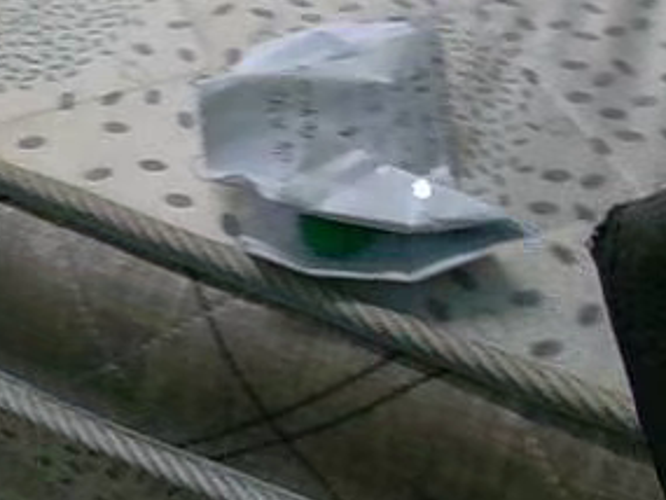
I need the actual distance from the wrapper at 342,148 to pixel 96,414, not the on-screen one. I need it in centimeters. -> 11.3 centimeters
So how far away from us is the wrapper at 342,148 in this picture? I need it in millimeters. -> 268 millimeters
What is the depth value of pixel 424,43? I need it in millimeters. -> 279 millimeters
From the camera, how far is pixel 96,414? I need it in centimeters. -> 29.6 centimeters
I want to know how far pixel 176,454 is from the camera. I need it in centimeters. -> 29.1 centimeters
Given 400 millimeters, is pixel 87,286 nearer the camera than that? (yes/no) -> yes
